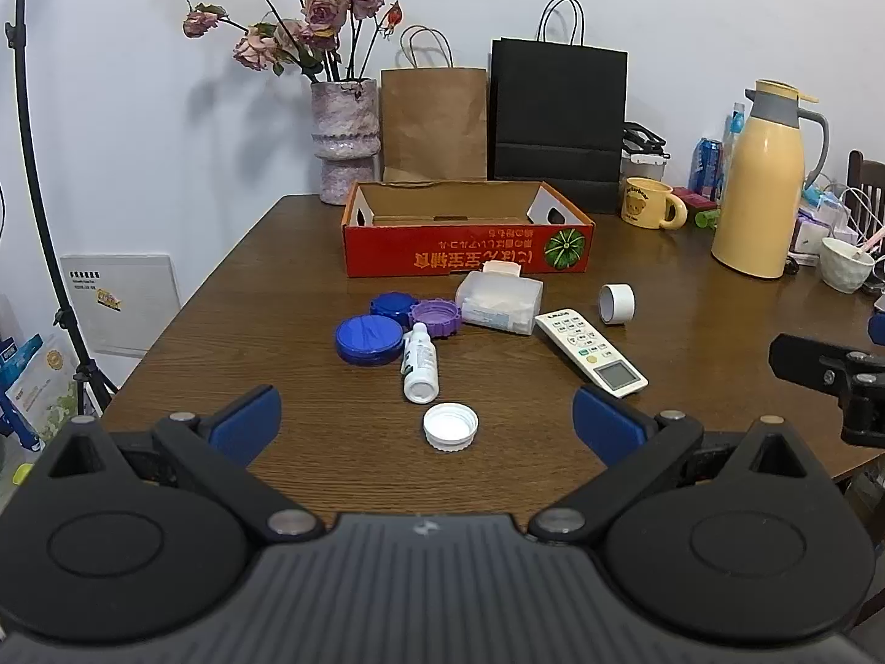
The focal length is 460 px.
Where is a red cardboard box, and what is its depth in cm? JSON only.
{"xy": [467, 249], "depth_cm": 57.5}
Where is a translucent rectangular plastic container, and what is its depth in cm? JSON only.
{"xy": [500, 301], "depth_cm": 46.1}
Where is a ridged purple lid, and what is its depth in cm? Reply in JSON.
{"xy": [436, 319], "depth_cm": 45.4}
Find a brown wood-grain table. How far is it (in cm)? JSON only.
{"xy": [284, 295], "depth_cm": 53.9}
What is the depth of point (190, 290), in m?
1.075
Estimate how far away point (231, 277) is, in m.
0.578
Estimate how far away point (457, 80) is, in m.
0.815
